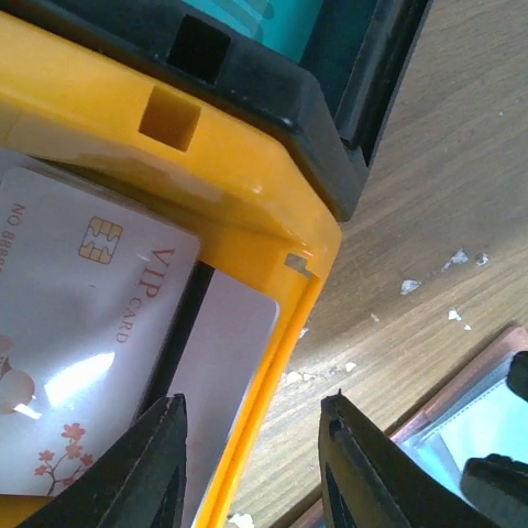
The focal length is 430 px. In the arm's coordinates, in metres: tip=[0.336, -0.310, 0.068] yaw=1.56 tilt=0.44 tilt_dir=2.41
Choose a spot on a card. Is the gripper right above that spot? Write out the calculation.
Card: pixel (36, 378)
Where the gripper would land: (240, 405)
Error right in the image ~ -0.049 m
Error up in the image ~ 0.002 m
Image right, in the arm's axes = (cos(yaw), sin(yaw)) = (cos(1.56), sin(1.56)) = (0.011, 1.000)
Image up, in the arm's axes = (-sin(yaw), cos(yaw)) = (-1.000, 0.011)
Move = error right * image right + error up * image up = -0.049 * (0.011, 1.000) + 0.002 * (-1.000, 0.011) = (-0.003, -0.049) m
New position = tip + move = (0.336, -0.310) + (-0.003, -0.049) = (0.333, -0.359) m
Distance to move = sqrt((-0.003)**2 + (-0.049)**2) = 0.049 m
Lined up (within 0.02 m)? 0.049 >= 0.02, so no
